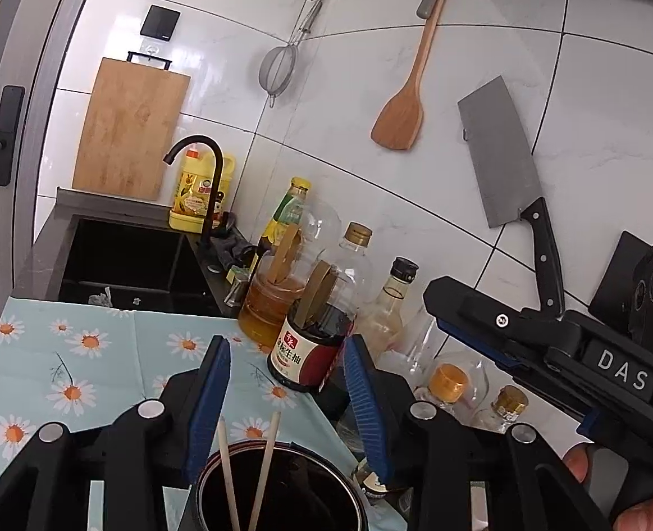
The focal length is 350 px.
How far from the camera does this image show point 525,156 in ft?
1.10

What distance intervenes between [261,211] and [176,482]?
836 mm

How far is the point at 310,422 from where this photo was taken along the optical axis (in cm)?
45.0

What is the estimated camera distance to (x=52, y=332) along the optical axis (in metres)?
0.37

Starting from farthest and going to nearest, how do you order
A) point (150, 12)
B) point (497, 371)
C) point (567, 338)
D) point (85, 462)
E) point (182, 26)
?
point (182, 26)
point (150, 12)
point (497, 371)
point (567, 338)
point (85, 462)

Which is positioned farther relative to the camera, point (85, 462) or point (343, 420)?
point (343, 420)

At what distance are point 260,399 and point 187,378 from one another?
0.40m

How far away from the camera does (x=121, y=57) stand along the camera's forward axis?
2.162 feet

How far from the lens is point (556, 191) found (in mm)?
316

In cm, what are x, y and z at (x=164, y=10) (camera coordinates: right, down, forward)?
(-40.2, -66.6, 64.7)

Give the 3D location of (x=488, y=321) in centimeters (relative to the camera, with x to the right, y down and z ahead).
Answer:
(6.6, 2.2, 12.9)

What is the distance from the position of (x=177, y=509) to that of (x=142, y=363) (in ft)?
0.73

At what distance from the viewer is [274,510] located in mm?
204

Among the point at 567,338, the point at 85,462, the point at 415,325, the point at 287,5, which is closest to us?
the point at 85,462

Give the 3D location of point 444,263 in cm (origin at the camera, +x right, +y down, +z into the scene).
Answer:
(15.5, -0.2, 43.5)

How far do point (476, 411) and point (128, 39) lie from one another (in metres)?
1.04

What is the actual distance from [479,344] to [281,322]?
1.487ft

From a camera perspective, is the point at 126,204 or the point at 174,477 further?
the point at 126,204

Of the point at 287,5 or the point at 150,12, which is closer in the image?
the point at 150,12

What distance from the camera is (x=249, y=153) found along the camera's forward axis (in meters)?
0.98

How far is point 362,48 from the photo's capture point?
59.8 centimetres

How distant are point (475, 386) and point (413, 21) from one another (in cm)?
57.7

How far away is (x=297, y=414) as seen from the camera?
1.495 ft
